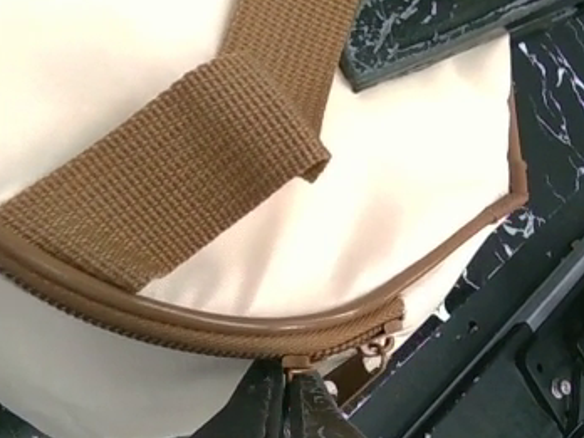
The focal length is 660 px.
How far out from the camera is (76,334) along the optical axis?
0.452 feet

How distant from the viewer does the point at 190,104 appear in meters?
0.115

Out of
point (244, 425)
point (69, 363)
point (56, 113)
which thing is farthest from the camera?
point (69, 363)

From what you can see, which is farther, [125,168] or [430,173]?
[430,173]

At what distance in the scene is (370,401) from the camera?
376mm

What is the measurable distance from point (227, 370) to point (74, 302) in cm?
4.0

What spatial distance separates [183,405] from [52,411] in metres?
0.041

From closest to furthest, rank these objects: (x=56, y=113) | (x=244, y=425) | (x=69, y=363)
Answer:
1. (x=244, y=425)
2. (x=56, y=113)
3. (x=69, y=363)

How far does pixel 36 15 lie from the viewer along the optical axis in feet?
0.407

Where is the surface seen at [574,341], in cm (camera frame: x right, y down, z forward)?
(20.3, 8.8, 46.0)

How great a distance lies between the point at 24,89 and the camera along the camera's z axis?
0.390 ft

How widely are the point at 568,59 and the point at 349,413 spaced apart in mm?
382

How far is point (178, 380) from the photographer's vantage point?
0.468 ft

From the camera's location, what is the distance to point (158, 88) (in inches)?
5.11

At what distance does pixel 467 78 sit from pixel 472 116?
0.011 meters

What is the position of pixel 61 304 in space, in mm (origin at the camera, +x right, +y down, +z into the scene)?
(-39, 14, 109)

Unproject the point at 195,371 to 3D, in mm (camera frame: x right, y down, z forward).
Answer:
(-21, 33, 139)

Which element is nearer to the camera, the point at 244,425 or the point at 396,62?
the point at 244,425

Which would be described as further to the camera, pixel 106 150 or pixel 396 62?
pixel 396 62

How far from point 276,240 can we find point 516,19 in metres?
0.086

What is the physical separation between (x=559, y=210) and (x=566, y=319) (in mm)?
93

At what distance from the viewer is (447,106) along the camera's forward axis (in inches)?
6.38

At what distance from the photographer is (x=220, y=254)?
0.122 metres
